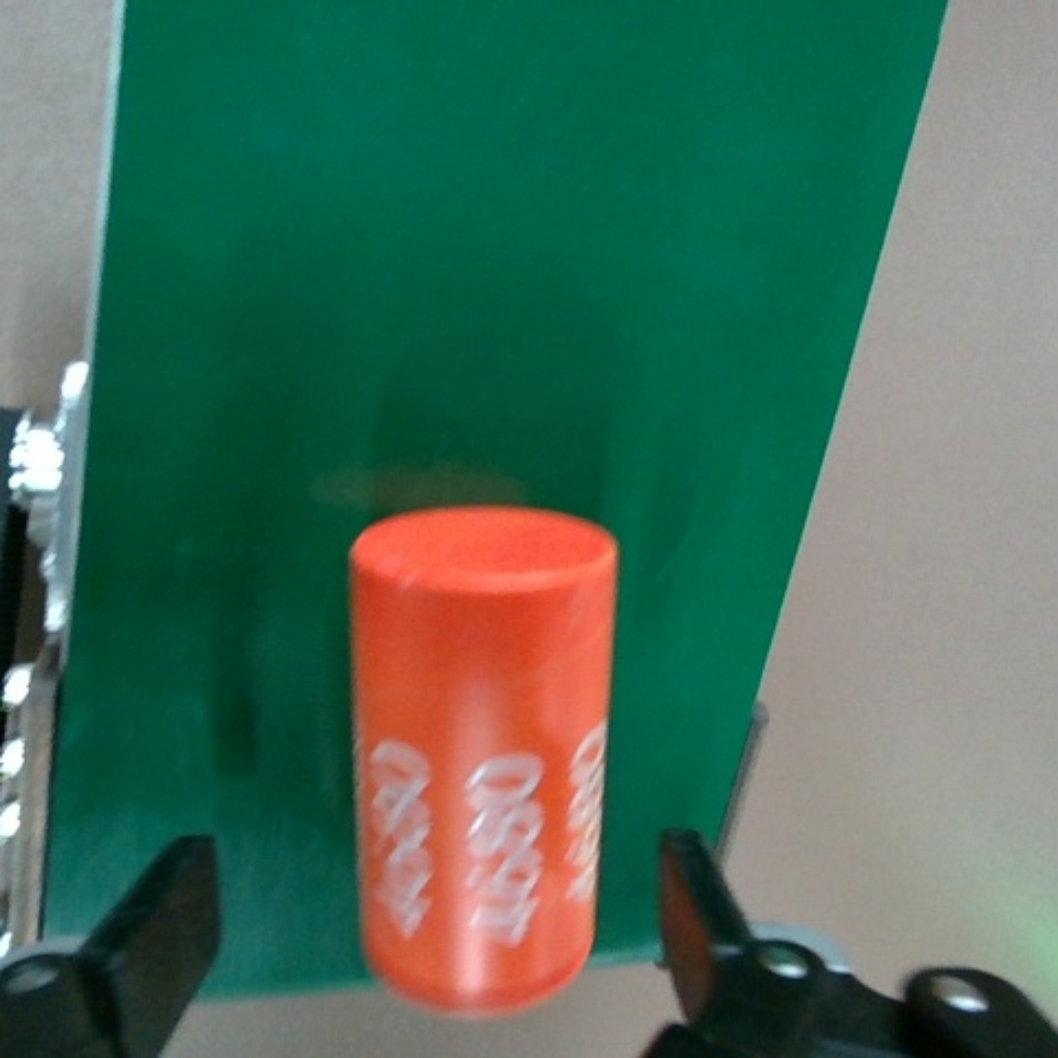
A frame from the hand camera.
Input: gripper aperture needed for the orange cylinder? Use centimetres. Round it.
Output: 5 centimetres
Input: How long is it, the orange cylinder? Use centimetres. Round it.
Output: 9 centimetres
